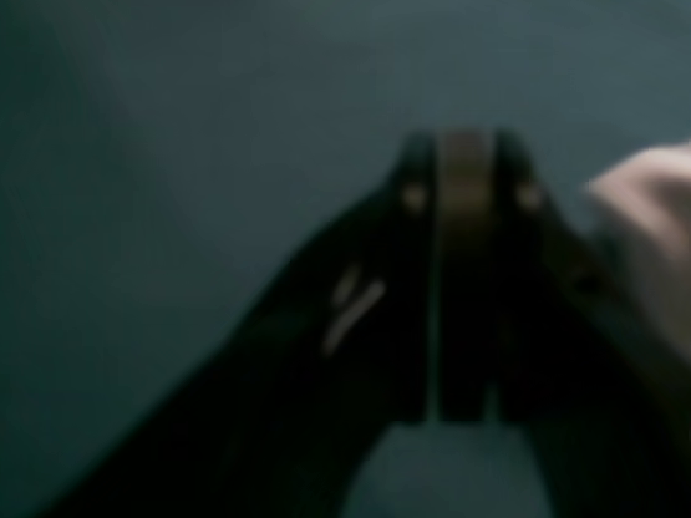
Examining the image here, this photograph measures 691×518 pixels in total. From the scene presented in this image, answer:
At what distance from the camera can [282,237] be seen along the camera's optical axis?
186mm

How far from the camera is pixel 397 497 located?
0.182 metres

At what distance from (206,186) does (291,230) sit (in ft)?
0.081

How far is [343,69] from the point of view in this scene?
0.196 metres

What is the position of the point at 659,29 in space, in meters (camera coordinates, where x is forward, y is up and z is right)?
(0.222, 0.081, 0.111)

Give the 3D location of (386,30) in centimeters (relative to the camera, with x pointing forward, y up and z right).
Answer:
(20.1, 6.8, 1.3)

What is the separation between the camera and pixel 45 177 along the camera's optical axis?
178 millimetres

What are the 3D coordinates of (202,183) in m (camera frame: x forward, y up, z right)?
(0.185, 0.020, -0.036)

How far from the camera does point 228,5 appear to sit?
7.59 inches

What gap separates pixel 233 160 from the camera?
0.187m

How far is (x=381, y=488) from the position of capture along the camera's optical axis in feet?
0.597

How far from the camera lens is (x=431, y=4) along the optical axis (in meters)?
0.205

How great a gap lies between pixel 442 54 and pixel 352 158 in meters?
0.045

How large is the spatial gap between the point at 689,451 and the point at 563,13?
0.190m

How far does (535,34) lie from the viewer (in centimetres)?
21.1

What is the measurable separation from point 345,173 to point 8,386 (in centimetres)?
9.5

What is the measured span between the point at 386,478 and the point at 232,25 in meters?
0.130

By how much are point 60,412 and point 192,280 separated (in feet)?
0.136
